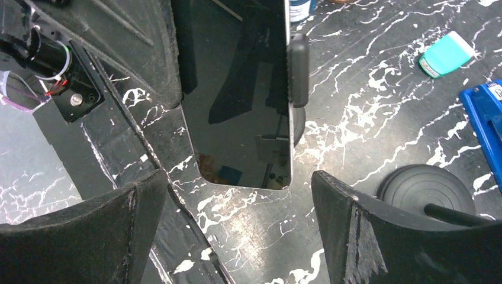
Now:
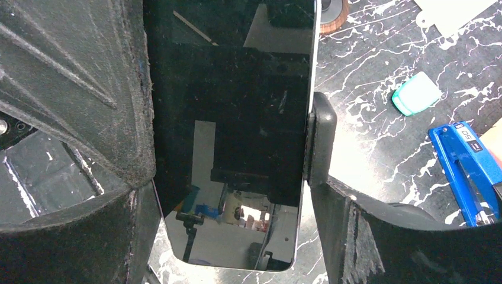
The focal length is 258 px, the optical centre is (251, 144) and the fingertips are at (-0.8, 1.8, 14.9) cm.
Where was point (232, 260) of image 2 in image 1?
[255, 179]
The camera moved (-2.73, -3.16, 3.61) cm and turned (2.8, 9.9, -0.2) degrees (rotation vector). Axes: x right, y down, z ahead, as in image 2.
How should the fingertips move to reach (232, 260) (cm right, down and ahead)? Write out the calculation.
Same point in image 1: (255, 179)
Lens distortion: small
With the camera's turn undone = (255, 179) rotated by (-2.8, -9.9, 0.2) degrees = (210, 192)
Shift in y = 192 - 260 = -68 px
Pixels from centre = 192 - 144 = 48 px
Depth = (focal length × move down - pixels from centre × move ahead) / shift = (258 × (-3.16) - 48 × 3.61) / (-68) = (-815.28 - 173.28) / (-68) = -988.56 / (-68) = 14.5 cm
Right of the camera = (x - centre x) × depth / focal length = (232 - 251) × 14.5 / 258 = -1.1 cm
Down from the camera = (y - centre y) × depth / focal length = (260 - 144) × 14.5 / 258 = 6.5 cm
Offset = (right, down, depth) - fingertips = (-1.1, 6.5, 14.5) - (-0.8, 1.8, 14.9) = (-0.3, 4.7, -0.4) cm
If I closed now, would that point be between the fingertips? no
